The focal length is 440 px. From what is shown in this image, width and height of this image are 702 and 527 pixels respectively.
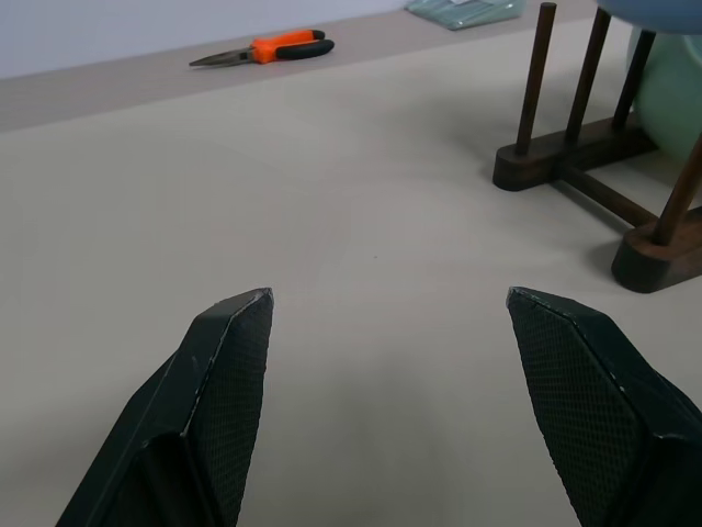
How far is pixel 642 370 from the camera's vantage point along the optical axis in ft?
0.214

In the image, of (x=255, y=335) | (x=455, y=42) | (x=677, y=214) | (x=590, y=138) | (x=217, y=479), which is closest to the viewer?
(x=217, y=479)

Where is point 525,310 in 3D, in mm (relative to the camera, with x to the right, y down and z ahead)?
(38, 10, 95)

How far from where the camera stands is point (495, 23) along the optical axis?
1.790ft

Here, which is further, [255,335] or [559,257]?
[559,257]

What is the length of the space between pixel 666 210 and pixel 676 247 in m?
0.019

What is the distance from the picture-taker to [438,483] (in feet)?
0.354

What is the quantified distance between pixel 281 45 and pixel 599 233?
1.362ft

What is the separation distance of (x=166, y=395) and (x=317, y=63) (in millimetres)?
490

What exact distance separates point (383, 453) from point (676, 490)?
0.250 feet

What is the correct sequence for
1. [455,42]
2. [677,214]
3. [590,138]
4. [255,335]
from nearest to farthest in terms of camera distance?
[255,335]
[677,214]
[590,138]
[455,42]

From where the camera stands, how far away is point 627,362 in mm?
66

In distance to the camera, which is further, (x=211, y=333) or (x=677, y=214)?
(x=677, y=214)

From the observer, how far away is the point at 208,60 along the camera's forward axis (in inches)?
19.80

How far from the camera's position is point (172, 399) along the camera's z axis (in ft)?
0.204

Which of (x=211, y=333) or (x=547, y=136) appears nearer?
(x=211, y=333)

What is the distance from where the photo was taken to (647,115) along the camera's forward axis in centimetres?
25.4

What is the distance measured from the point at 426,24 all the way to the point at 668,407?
61.7 centimetres

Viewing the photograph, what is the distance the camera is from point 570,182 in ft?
0.818

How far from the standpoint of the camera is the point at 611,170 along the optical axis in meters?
0.268

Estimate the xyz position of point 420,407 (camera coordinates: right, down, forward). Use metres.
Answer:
(0.022, 0.044, 0.133)

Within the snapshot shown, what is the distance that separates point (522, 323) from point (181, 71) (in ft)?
1.745

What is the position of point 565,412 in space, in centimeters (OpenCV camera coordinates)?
(3.8, 2.6, 7.7)
